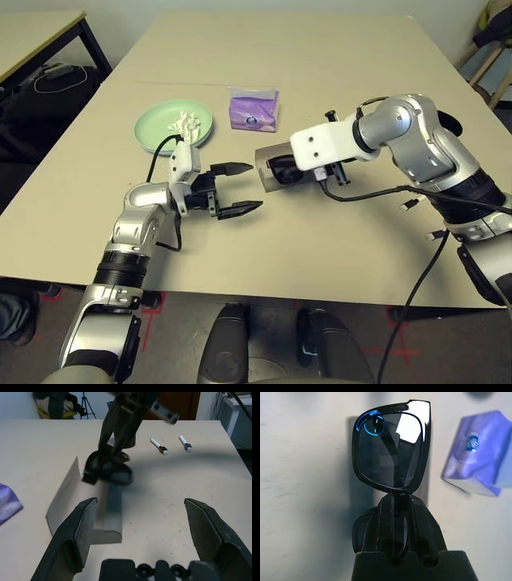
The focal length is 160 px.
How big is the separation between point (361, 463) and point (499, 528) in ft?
1.725

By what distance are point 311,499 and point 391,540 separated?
12.2 cm

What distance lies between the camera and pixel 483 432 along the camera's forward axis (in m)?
0.236

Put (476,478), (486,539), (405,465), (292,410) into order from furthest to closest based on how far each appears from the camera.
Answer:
(486,539) > (476,478) > (292,410) > (405,465)

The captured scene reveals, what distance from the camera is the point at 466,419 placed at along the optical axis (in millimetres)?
267

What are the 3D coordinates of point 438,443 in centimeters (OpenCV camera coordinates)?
(8.9, -7.1, 25.7)

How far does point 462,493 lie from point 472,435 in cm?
12.6

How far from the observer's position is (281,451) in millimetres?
146

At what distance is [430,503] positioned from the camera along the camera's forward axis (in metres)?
0.274

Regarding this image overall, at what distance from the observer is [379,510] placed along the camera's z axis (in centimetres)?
10.4

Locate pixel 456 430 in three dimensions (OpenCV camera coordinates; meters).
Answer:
(0.129, -0.100, 0.275)

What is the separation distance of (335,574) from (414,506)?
0.534 ft

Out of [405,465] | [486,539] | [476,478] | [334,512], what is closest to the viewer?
[405,465]

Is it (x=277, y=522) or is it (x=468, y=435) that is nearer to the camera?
(x=277, y=522)

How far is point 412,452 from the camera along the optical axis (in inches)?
4.43

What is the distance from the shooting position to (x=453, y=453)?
264mm

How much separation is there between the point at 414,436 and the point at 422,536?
0.225 ft

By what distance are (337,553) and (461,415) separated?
303 millimetres

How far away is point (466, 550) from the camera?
0.376 metres

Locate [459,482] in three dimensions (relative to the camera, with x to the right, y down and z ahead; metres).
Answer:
(0.129, -0.006, 0.264)

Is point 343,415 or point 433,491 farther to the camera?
point 433,491

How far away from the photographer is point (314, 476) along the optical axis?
0.165 metres

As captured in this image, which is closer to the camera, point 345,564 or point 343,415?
point 343,415
